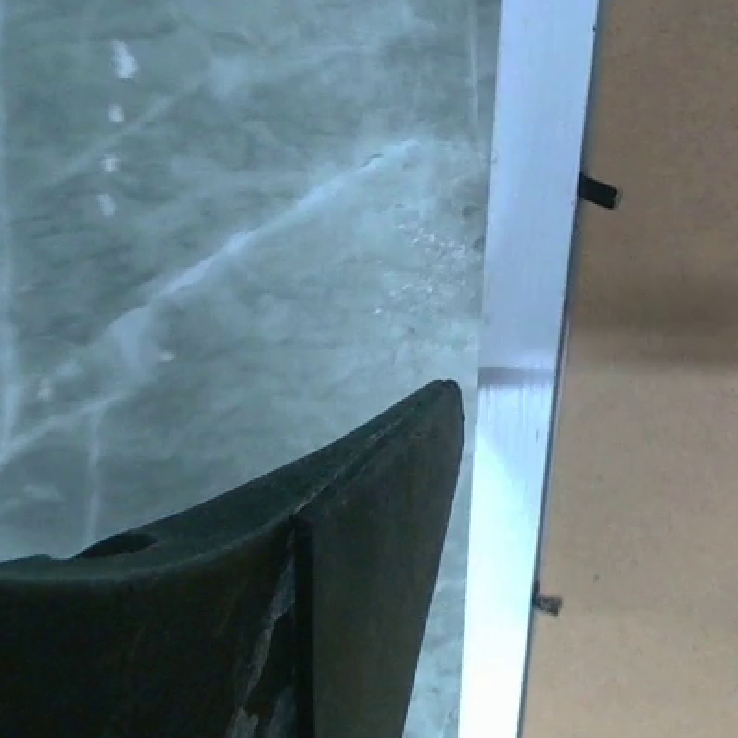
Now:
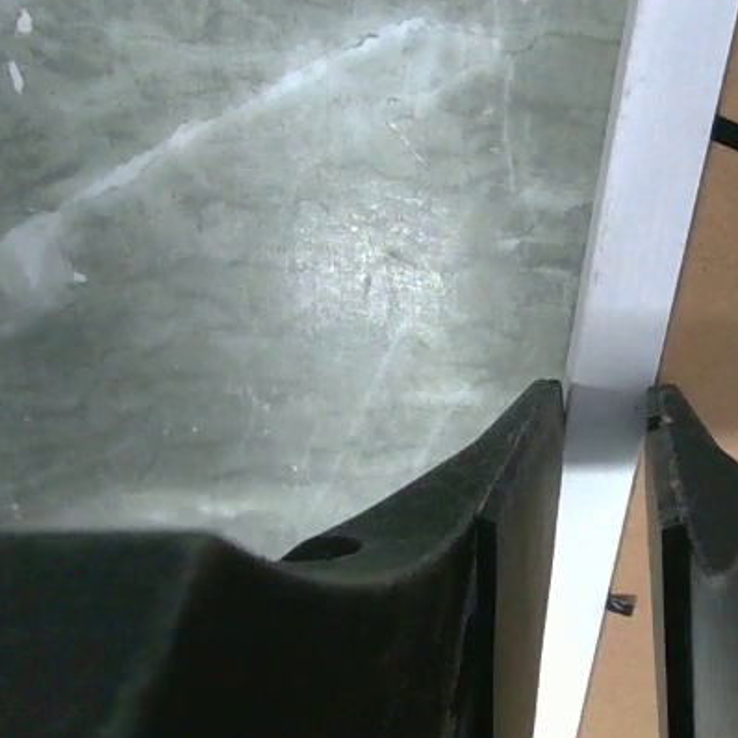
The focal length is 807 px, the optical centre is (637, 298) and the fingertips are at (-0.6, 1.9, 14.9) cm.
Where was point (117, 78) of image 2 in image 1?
[181, 201]
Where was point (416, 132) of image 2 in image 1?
[421, 231]
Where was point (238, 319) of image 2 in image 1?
[291, 387]
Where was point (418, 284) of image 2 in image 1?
[436, 355]
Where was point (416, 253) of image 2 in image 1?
[432, 329]
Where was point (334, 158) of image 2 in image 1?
[356, 255]
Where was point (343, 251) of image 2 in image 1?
[371, 329]
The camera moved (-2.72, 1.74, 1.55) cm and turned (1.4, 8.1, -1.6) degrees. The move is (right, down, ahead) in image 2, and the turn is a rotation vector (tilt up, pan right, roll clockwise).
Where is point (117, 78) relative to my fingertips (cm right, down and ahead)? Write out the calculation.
Match in image 1: (181, 201)
Lens distortion: small
Without the rotation = (181, 201) rotated by (-1.4, -8.1, 1.6) degrees = (21, 197)
Shift in y = 197 − 78 = 119 px
Pixels from centre = 197 − 298 = -101 px
Depth = (focal length × move down − pixels from centre × move ahead) / shift = (807 × 1.74 − (-101) × 1.55) / 119 = (1404.18 − (-156.55)) / 119 = 1560.73 / 119 = 13.1 cm
Right of the camera = (x − centre x) × depth / focal length = (117 − 637) × 13.1 / 807 = -8.4 cm
Down from the camera = (y − centre y) × depth / focal length = (78 − 298) × 13.1 / 807 = -3.6 cm
From the fingertips = (right, down, depth) − fingertips = (-8.4, -3.6, 13.1) − (-0.6, 1.9, 14.9) = (-7.8, -5.5, -1.8) cm
Would the fingertips close on that exact spot? no
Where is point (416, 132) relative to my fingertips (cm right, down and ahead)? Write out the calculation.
Match in image 1: (421, 231)
Lens distortion: small
Without the rotation = (421, 231) rotated by (-1.4, -8.1, 1.6) degrees = (295, 240)
Shift in x = 295 − 416 = -121 px
Pixels from centre = 295 − 637 = -342 px
Depth = (focal length × move right − pixels from centre × move ahead) / shift = (807 × (-2.72) − (-342) × 1.55) / (-121) = (-2195.04 − (-530.1)) / (-121) = -1664.94 / (-121) = 13.8 cm
Right of the camera = (x − centre x) × depth / focal length = (416 − 637) × 13.8 / 807 = -3.8 cm
Down from the camera = (y − centre y) × depth / focal length = (132 − 298) × 13.8 / 807 = -2.8 cm
From the fingertips = (right, down, depth) − fingertips = (-3.8, -2.8, 13.8) − (-0.6, 1.9, 14.9) = (-3.2, -4.7, -1.1) cm
Would the fingertips close on that exact spot? no
